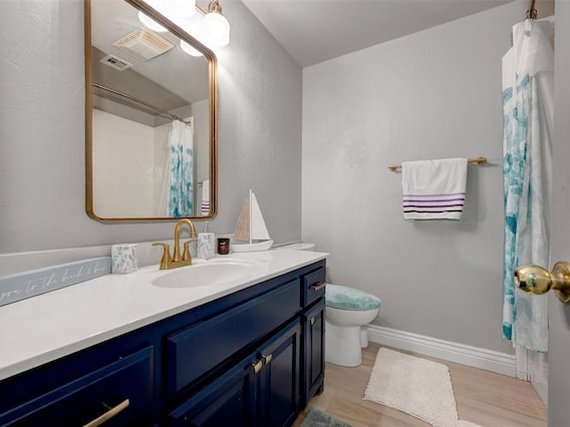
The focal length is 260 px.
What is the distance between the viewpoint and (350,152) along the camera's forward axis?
7.14ft

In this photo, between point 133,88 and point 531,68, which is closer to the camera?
point 133,88

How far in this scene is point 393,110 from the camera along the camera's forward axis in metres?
2.00

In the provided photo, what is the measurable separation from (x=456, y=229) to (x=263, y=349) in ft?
5.18

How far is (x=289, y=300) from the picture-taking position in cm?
110

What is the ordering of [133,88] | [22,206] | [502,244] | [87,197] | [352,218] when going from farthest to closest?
1. [352,218]
2. [502,244]
3. [133,88]
4. [87,197]
5. [22,206]

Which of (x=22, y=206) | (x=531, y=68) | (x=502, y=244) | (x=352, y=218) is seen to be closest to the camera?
(x=22, y=206)

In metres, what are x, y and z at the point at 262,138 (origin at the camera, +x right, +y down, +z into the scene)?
(-0.16, -0.53, 1.86)

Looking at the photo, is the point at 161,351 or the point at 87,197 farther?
the point at 87,197

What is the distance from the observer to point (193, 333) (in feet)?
2.17

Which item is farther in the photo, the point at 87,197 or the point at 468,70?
the point at 468,70

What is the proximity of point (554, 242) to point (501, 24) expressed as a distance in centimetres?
191

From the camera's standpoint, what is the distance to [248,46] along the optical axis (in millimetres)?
1722

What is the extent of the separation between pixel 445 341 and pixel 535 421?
571 mm

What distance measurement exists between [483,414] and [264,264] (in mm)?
1366

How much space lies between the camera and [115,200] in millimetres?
1007

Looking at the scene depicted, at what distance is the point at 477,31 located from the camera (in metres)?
1.74

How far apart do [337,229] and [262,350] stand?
1.45 m

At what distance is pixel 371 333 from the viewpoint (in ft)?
6.78

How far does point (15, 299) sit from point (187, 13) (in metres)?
1.24

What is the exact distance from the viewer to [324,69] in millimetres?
2287

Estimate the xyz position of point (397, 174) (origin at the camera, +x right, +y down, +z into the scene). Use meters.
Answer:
(0.86, -0.29, 2.00)

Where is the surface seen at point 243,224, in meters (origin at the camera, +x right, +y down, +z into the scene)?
(-0.25, 0.06, 1.56)
